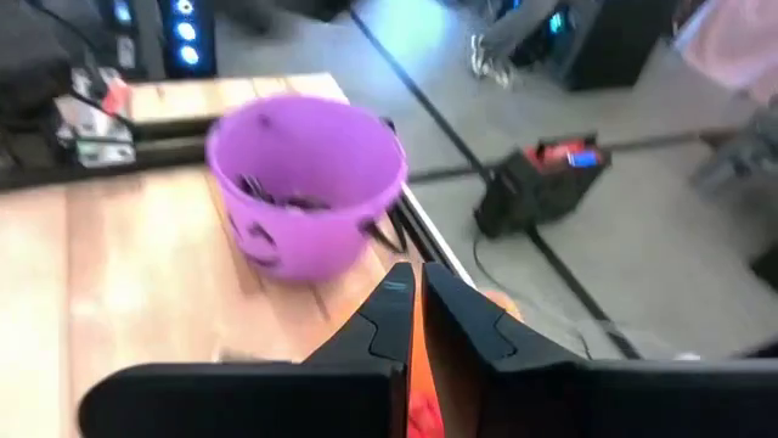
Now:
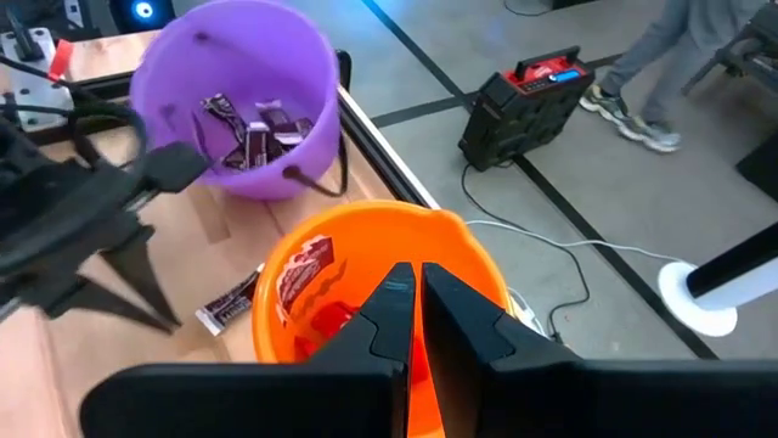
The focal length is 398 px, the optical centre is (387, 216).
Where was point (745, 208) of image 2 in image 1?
[759, 308]
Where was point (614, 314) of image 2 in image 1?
hidden
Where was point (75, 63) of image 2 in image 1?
[139, 105]
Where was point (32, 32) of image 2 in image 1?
[102, 72]
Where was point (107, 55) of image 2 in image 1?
[169, 102]
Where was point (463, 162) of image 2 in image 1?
[476, 231]
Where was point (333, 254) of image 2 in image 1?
hidden
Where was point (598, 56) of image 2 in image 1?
[613, 141]
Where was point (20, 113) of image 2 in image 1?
[80, 149]
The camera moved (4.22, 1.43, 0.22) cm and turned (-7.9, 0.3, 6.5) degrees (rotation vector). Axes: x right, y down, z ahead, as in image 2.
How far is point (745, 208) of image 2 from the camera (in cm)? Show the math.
Match in image 1: (759, 308)
Lens distortion: small
With the camera's turn undone = (759, 308) rotated by (7.9, -0.3, -6.5) degrees = (754, 210)
Parallax in x = 754 − 745 = 9 px, too small to triangulate
Estimated depth ≈ 185.9 cm
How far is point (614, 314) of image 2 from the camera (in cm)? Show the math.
Match in image 1: hidden, so can't triangulate
Estimated depth ≈ 140.5 cm
